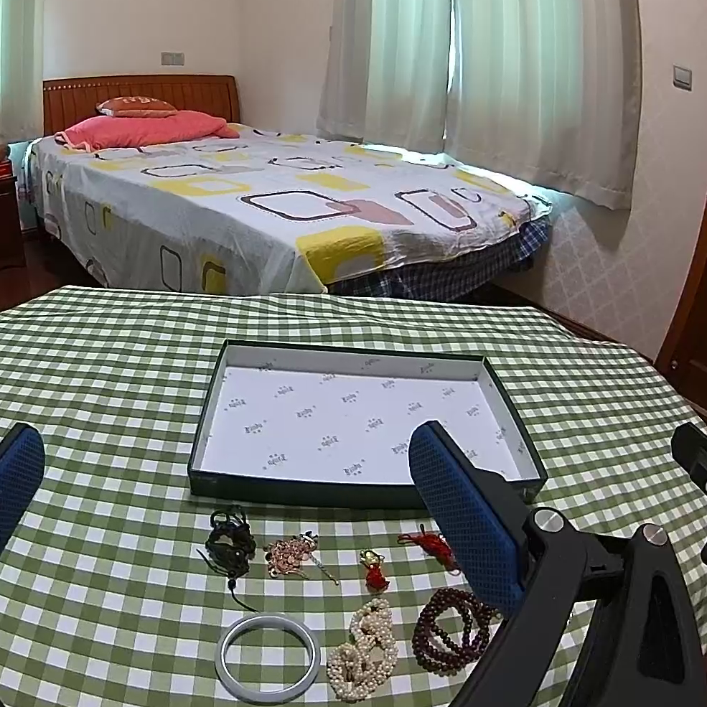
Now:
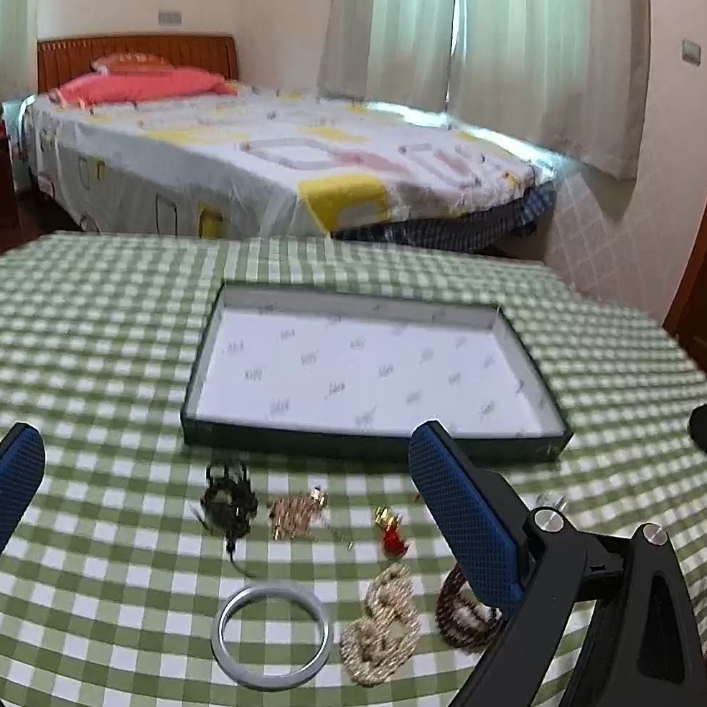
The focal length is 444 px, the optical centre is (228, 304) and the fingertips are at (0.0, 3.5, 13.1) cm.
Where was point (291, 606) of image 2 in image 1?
[284, 634]
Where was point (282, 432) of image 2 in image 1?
[279, 482]
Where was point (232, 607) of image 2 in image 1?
[233, 634]
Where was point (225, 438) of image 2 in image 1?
[228, 489]
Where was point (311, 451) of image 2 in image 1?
[305, 499]
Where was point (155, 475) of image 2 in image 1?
[165, 521]
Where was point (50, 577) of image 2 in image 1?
[74, 609]
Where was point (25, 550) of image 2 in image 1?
[50, 586]
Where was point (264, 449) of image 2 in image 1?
[263, 499]
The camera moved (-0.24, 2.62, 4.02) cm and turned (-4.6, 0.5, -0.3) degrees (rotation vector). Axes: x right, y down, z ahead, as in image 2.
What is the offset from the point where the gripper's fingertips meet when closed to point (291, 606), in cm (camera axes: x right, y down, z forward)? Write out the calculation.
In image 1: (284, 634)
Lens distortion: too large to triangulate
Depth by eye ≈ 21.9 cm
Right of the camera ≈ 3.7 cm
Down from the camera ≈ 18.1 cm
Offset = (right, down, depth) - fingertips = (3.7, 18.1, 21.9) - (0.0, 3.5, 13.1) = (3.7, 14.6, 8.8) cm
Between the fingers? no
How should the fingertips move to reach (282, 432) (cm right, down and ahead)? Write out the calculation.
In image 1: (279, 482)
Lens distortion: too large to triangulate
Depth by eye ≈ 30.6 cm
Right of the camera ≈ 3.8 cm
Down from the camera ≈ 9.1 cm
Offset = (right, down, depth) - fingertips = (3.8, 9.1, 30.6) - (0.0, 3.5, 13.1) = (3.8, 5.6, 17.5) cm
Between the fingers? no
